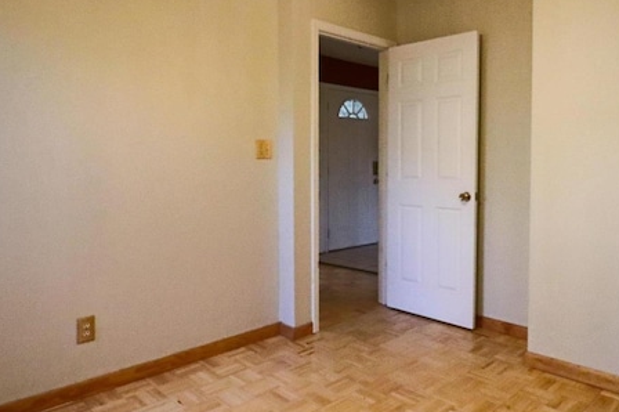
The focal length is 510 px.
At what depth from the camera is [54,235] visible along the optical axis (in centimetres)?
240

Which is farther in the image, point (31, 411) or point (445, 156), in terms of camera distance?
point (445, 156)

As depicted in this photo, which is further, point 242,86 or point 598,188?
point 242,86

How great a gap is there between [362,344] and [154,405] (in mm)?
1257

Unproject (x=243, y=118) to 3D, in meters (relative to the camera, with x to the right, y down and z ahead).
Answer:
(-0.39, -0.52, 3.07)

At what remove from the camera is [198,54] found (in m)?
2.85

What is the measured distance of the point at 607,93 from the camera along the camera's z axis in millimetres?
2326

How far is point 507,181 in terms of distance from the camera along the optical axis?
3.16m

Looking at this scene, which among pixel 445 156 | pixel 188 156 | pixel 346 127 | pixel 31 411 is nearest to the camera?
pixel 31 411

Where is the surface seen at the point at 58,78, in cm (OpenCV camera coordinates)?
(-112, -57, 238)

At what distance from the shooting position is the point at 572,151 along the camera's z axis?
2.46m

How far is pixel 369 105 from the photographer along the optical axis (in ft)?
21.4

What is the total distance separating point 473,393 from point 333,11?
2.45 metres

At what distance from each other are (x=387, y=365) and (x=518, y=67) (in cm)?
197

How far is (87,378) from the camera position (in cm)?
253

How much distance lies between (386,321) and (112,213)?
195cm

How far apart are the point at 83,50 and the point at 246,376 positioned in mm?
1782

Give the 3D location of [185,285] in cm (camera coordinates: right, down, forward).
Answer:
(-68, 44, 287)

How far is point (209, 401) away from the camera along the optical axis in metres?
2.43

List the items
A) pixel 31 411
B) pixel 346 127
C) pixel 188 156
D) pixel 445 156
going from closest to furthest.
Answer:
1. pixel 31 411
2. pixel 188 156
3. pixel 445 156
4. pixel 346 127

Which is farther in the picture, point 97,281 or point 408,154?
point 408,154

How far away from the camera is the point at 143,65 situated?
2.64 meters

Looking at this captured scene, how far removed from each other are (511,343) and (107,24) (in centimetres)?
285
